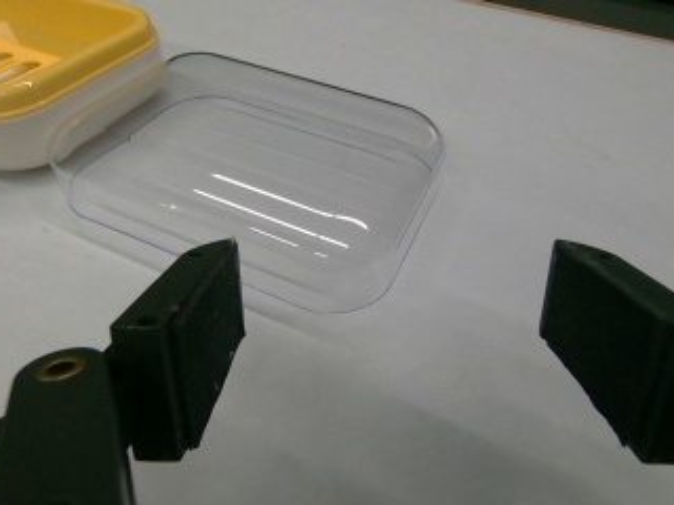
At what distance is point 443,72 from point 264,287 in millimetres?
179

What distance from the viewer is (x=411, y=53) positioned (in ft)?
0.90

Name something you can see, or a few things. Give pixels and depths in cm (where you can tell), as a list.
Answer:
- lid (255, 190): 18.1 cm
- dish (13, 72)

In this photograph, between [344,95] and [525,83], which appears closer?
[344,95]

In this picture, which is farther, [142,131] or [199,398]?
[142,131]

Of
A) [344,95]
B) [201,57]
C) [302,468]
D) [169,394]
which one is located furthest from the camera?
[201,57]

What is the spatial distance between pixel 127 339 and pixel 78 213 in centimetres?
12.4

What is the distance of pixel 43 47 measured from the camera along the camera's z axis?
22.9cm

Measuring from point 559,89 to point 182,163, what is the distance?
0.21m

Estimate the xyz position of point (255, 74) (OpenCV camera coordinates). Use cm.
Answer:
(-4.3, -9.5, 24.5)

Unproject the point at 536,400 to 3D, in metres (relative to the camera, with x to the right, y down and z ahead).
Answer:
(0.056, 0.042, 0.127)

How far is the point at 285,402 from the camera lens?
12.4 cm

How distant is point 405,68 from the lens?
0.26 metres

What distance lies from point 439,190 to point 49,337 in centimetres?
14.5

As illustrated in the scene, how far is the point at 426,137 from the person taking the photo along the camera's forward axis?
21.2 cm

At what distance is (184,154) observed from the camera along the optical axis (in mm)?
194

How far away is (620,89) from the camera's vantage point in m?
0.26

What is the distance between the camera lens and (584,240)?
0.17m
